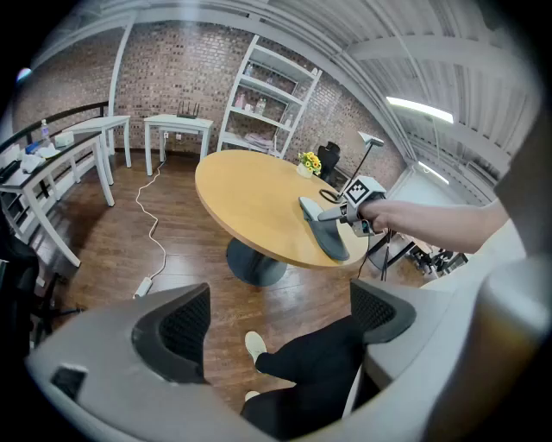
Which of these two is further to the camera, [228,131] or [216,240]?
[228,131]

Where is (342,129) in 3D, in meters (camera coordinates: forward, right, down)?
(2.631, 1.600, -2.210)

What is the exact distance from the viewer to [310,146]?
109.30 inches

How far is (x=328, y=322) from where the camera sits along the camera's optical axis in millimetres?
947

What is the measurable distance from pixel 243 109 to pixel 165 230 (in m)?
1.871

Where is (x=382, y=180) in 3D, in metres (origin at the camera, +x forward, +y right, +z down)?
(4.386, 4.305, -1.598)

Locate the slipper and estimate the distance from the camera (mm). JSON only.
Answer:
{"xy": [324, 229], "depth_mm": 449}

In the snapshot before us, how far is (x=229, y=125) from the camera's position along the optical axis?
2.046 m

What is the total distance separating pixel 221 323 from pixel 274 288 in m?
0.502

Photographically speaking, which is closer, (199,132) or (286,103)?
(199,132)

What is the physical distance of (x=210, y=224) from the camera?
1.267m

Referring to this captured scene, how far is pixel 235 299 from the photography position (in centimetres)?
84.8

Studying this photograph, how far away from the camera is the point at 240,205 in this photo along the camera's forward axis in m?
0.423

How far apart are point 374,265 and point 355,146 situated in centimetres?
312.7

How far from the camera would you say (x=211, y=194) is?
1.335 ft

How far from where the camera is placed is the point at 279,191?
2.024 feet

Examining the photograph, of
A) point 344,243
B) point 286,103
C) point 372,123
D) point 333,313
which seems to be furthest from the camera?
point 372,123

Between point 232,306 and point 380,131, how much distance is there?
16.910 feet
